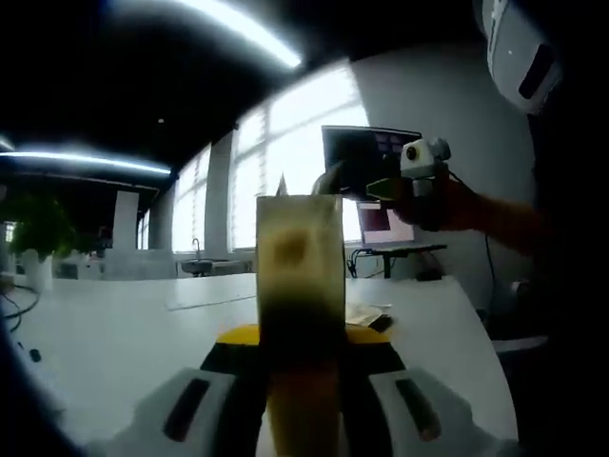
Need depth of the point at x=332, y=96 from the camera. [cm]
158 cm.
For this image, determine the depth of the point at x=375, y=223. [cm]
101 cm.
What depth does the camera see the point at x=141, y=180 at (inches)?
163 in.
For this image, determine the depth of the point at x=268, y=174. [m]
2.03 m.
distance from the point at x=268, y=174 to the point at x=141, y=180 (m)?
4.83 m.
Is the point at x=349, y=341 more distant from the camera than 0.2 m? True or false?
False.
